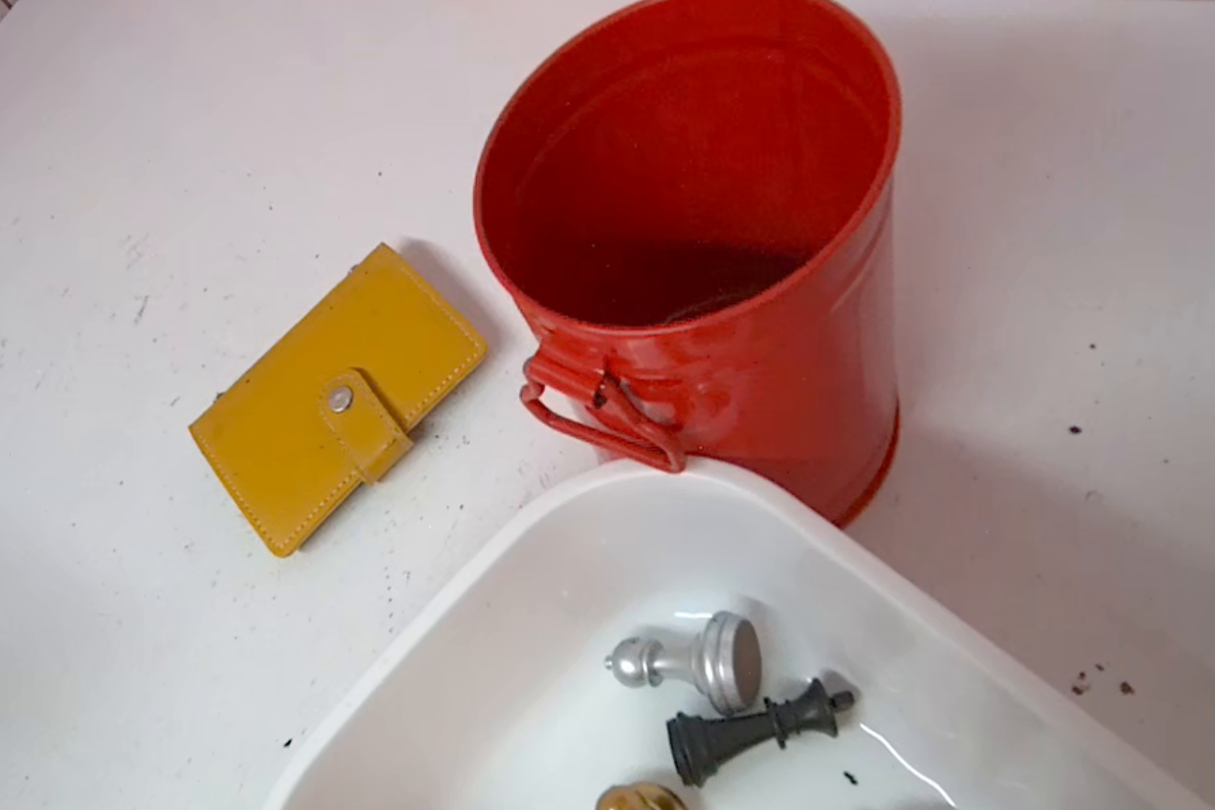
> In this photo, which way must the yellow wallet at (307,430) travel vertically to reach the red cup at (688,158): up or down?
up
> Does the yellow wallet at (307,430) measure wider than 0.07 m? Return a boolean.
true
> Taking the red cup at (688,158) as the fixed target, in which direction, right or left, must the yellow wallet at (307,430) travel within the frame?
right
